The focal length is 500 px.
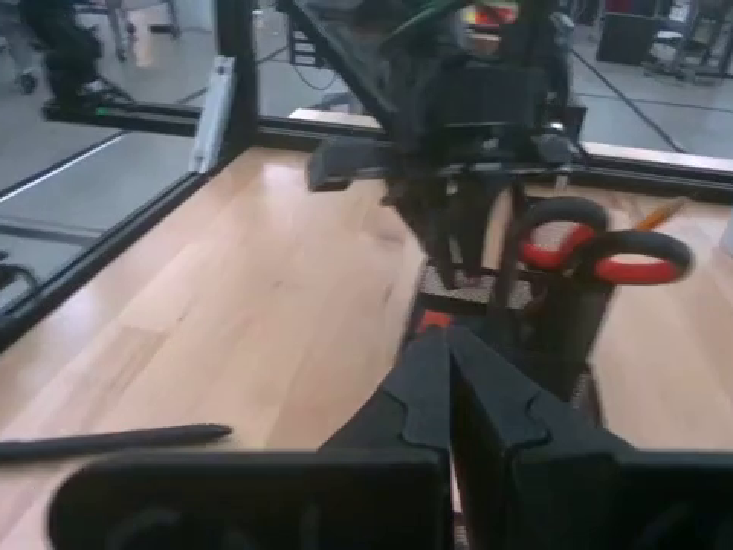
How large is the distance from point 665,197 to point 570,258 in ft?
1.510

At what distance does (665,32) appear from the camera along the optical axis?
4401mm

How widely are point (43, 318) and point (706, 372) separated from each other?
0.468 m

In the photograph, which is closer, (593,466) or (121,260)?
(593,466)

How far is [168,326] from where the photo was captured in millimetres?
352

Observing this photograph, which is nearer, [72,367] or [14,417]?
[14,417]

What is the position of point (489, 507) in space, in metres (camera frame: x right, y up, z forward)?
(0.018, -0.034, 0.072)

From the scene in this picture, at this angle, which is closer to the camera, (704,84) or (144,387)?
(144,387)

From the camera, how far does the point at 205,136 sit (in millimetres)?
585

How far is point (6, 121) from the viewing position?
314.2 centimetres

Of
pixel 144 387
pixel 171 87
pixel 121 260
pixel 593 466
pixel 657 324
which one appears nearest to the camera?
pixel 593 466

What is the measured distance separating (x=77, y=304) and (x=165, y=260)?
0.075m

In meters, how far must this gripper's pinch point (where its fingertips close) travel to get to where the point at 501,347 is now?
0.176

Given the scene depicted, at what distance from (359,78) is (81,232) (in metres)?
1.888

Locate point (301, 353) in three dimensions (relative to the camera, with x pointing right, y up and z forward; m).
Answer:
(-0.042, -0.052, 0.335)

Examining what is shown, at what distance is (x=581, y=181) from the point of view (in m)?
0.599

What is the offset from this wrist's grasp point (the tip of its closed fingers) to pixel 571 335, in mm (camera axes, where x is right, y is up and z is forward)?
(90, -13, 145)

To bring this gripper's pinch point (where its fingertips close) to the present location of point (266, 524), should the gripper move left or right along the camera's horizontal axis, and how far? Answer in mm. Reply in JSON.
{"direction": "left", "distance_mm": 25}

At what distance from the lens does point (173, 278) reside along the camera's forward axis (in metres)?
0.401

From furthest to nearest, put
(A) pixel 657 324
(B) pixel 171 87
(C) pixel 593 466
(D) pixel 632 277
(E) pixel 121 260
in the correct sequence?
(B) pixel 171 87
(E) pixel 121 260
(A) pixel 657 324
(D) pixel 632 277
(C) pixel 593 466

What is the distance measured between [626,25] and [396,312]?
205.41 inches

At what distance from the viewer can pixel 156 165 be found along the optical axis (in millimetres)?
2704

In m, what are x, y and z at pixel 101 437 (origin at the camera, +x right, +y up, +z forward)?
(-0.136, -0.084, 0.264)

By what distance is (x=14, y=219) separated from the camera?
2164mm

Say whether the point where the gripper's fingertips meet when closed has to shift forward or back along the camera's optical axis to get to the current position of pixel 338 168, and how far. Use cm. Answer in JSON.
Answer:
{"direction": "forward", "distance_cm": 18.5}

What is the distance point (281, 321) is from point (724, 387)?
309mm

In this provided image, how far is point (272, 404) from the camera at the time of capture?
29.6cm
